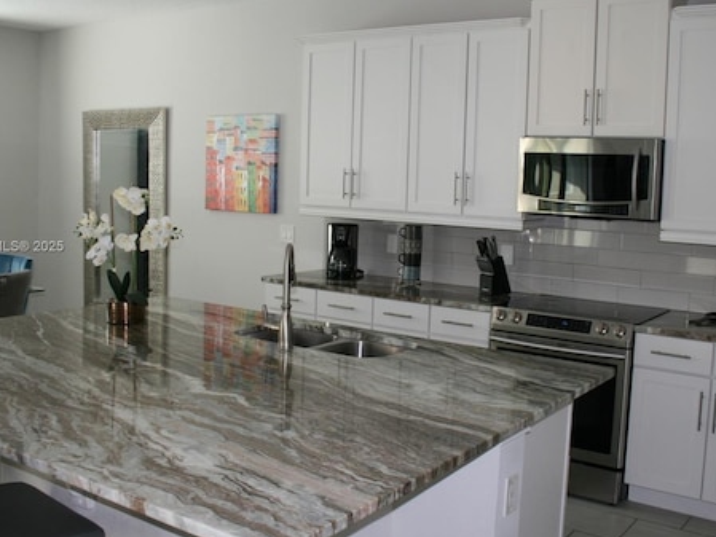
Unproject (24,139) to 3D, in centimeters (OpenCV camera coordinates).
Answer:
(-302, -117, 753)

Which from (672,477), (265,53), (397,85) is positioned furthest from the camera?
(265,53)

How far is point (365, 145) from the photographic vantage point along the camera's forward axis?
16.3 ft

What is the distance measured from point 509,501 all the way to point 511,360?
0.72 metres

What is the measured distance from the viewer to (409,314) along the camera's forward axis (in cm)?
461

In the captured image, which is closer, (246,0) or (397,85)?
(397,85)

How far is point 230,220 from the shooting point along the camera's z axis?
6.22 meters

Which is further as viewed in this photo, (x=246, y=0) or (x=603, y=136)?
(x=246, y=0)

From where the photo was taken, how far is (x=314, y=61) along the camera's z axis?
515cm

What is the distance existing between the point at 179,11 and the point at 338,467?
5283 millimetres

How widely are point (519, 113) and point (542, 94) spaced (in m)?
0.17

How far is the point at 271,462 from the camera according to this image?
6.25 feet

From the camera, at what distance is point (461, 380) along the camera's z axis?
268cm

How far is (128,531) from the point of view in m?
2.25

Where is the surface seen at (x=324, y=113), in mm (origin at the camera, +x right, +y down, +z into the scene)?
(-208, -962, 5122)

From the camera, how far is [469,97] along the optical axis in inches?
179

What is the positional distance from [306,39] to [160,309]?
2167 millimetres

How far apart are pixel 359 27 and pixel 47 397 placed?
3.66 m

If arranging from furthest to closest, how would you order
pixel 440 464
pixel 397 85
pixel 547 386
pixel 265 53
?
pixel 265 53
pixel 397 85
pixel 547 386
pixel 440 464

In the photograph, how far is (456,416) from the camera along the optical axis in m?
2.28

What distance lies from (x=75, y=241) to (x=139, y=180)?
106cm

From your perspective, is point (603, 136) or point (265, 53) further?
point (265, 53)

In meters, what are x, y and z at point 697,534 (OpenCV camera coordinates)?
(1.54, 1.20, 3.75)
